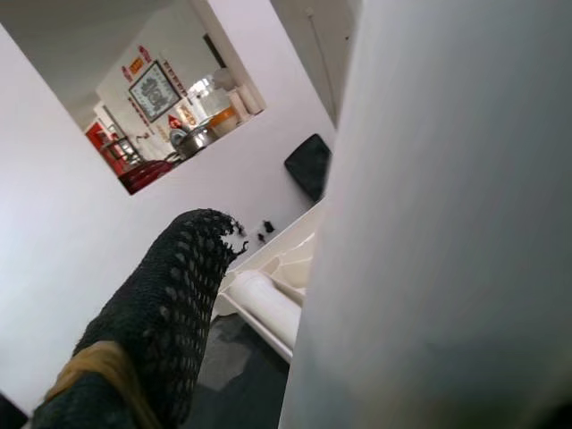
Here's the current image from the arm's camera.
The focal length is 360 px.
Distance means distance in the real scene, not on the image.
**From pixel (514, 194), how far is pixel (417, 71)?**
29 millimeters

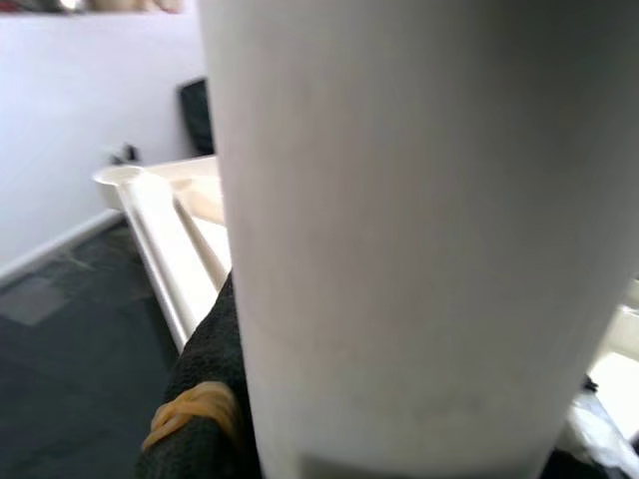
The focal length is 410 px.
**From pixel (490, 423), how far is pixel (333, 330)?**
31 millimeters

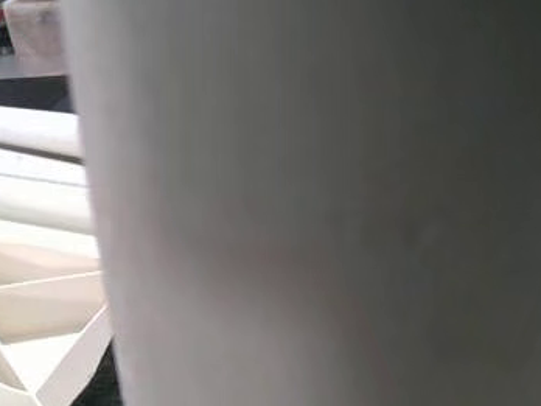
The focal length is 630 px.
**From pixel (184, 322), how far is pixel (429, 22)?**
35 millimeters

